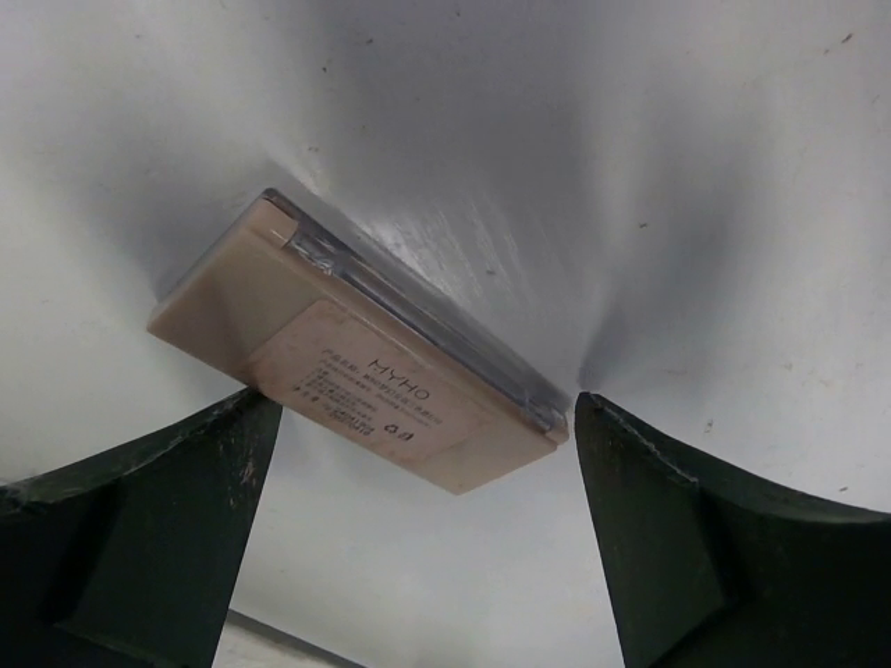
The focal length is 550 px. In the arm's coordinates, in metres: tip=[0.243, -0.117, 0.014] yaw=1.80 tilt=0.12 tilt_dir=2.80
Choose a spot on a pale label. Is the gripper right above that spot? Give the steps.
Pale label: at (326, 368)
Going straight down, the gripper lands at: (423, 400)
Gap right in the image ≈ -0.024 m
Gap up in the image ≈ 0.017 m
Image right, in the arm's axes = (cos(yaw), sin(yaw)) = (cos(1.80), sin(1.80)) = (-0.227, 0.974)
Image up, in the arm's axes = (-sin(yaw), cos(yaw)) = (-0.974, -0.227)
Move = gap right × image right + gap up × image up = -0.024 × (-0.227, 0.974) + 0.017 × (-0.974, -0.227) = (-0.011, -0.027) m
New position = tip + move = (0.243, -0.117) + (-0.011, -0.027) = (0.232, -0.144) m
Length of the move = √((-0.011)² + (-0.027)²) = 0.029 m
Lined up (within 0.02 m)? 0.029 ≥ 0.02, so no
